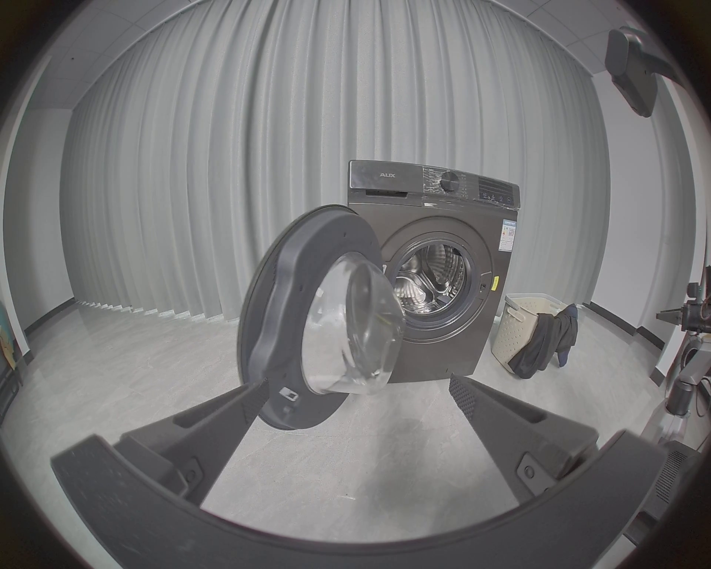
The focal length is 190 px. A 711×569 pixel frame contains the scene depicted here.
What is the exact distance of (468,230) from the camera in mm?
551

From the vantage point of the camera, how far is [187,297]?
111.8 centimetres

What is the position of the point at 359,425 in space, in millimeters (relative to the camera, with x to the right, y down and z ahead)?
(17, 505, 592)

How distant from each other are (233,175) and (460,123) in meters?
1.39

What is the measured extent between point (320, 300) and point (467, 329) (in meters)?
0.64

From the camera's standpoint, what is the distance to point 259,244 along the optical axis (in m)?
1.07

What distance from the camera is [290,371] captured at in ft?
0.81

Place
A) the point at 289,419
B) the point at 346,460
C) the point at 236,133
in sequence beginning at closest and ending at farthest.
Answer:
the point at 289,419 < the point at 346,460 < the point at 236,133

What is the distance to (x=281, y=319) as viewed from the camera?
0.22 metres

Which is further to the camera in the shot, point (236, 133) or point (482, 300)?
point (236, 133)

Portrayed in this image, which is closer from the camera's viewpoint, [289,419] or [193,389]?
[289,419]

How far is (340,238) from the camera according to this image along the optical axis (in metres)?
0.31

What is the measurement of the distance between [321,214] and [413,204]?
1.142ft

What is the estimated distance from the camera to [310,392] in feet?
0.96

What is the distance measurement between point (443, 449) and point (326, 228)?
2.453 ft

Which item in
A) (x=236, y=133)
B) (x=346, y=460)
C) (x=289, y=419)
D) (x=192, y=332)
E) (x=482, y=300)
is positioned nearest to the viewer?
(x=289, y=419)

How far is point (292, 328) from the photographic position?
0.24 metres

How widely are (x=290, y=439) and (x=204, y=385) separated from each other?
0.49 metres

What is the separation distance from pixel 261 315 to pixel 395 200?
0.47m

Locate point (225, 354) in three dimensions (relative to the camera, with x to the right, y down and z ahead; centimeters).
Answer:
(-69.9, 38.2, 88.7)

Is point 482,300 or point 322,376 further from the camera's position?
point 482,300

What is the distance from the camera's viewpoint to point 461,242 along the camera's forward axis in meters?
0.57

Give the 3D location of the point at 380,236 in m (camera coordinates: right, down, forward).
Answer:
(0.074, -0.142, 0.557)
